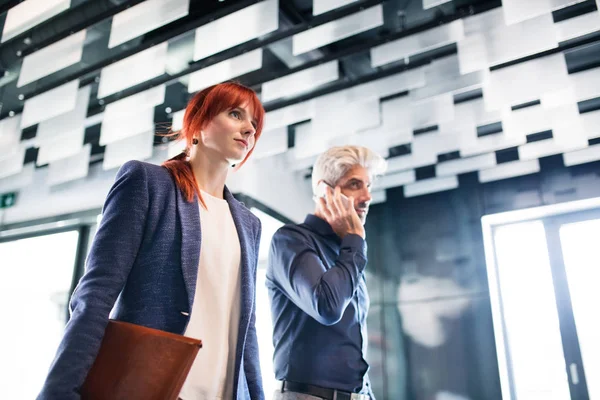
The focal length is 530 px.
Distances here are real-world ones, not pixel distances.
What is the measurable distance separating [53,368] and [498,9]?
2791mm

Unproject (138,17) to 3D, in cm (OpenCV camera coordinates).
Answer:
(-86, -98, 286)

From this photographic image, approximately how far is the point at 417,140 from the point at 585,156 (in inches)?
54.5

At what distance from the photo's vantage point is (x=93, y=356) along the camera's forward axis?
0.78 m

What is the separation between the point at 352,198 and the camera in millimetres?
1769

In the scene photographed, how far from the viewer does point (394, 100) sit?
12.3ft

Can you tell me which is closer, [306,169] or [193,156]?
[193,156]

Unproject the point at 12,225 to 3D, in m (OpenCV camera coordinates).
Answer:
(-2.72, 0.24, 5.05)

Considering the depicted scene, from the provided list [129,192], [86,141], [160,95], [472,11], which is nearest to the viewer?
[129,192]

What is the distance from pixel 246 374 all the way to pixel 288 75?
2.61 metres

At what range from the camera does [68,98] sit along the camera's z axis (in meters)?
3.49

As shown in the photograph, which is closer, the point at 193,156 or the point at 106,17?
the point at 193,156

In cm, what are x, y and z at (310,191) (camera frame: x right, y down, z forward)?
(11, -9, 542)

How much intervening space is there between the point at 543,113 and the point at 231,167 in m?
3.10

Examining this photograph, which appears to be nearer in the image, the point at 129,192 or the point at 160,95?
the point at 129,192

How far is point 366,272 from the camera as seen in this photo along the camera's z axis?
17.2 ft

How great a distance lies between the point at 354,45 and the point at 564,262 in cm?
272

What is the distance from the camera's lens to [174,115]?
3.79 m

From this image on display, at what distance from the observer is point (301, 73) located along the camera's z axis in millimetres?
3354

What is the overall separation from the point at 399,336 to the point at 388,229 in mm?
1042

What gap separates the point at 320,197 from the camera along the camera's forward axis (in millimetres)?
1844

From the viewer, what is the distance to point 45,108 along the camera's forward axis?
3.58 metres

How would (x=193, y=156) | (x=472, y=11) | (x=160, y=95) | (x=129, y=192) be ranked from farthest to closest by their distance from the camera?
(x=160, y=95) → (x=472, y=11) → (x=193, y=156) → (x=129, y=192)
